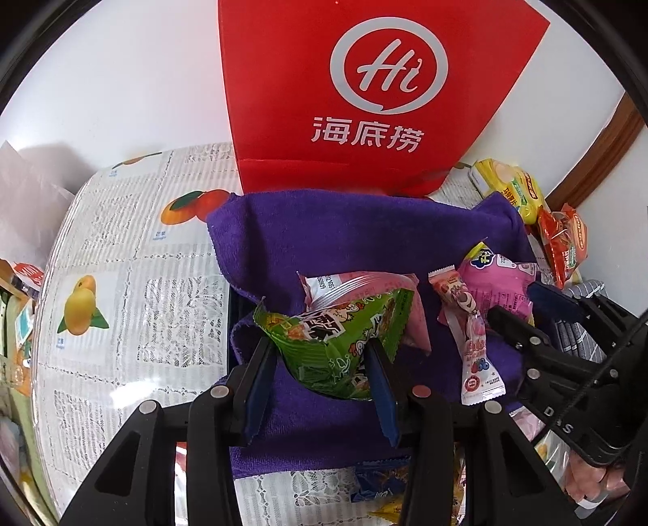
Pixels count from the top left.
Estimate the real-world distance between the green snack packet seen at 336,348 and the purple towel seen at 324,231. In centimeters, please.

13.8 centimetres.

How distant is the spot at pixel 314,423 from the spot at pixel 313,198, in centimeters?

18.0 centimetres.

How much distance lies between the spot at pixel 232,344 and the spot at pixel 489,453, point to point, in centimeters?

13.7 centimetres.

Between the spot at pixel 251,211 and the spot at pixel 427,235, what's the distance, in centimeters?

17.0 centimetres.

